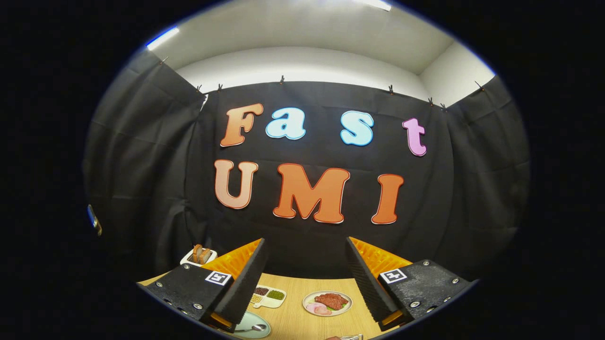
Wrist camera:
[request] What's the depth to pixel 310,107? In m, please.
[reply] Approx. 0.828 m.
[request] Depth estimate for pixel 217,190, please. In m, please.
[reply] Approx. 0.842 m.
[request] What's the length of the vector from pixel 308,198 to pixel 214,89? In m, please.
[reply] Approx. 1.290 m.
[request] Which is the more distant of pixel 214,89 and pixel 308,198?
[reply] Pixel 214,89.
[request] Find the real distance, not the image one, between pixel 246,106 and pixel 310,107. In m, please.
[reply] Approx. 0.430 m.
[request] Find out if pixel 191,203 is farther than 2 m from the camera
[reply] No.
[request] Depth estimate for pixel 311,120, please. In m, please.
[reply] Approx. 0.817 m.
